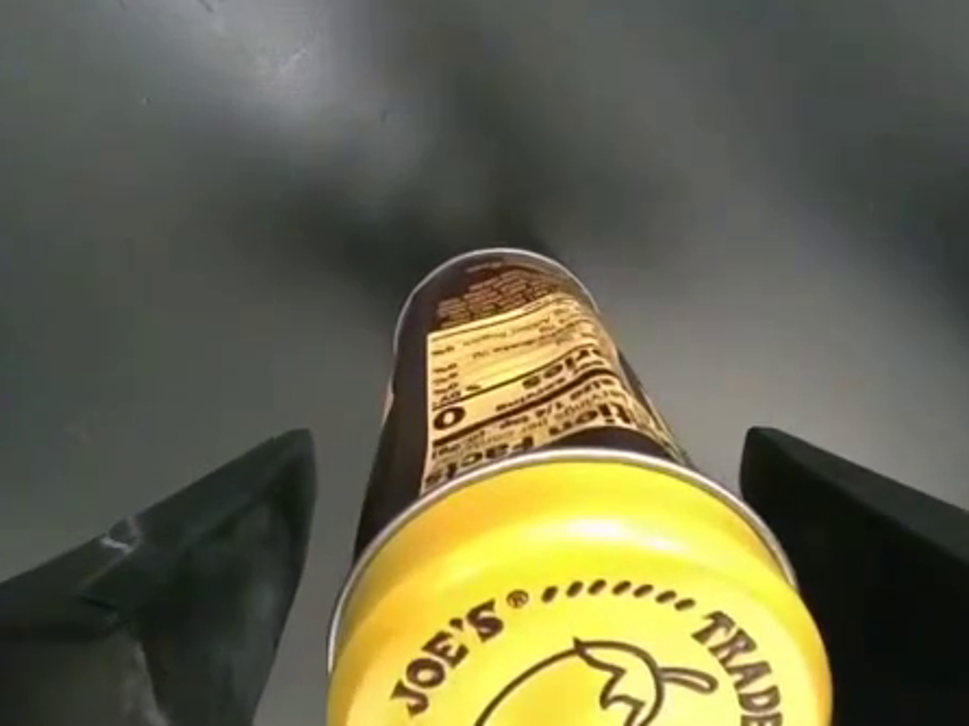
The yellow lid seen at (581, 609) lies roughly fifty-one millimetres from the fingertips.
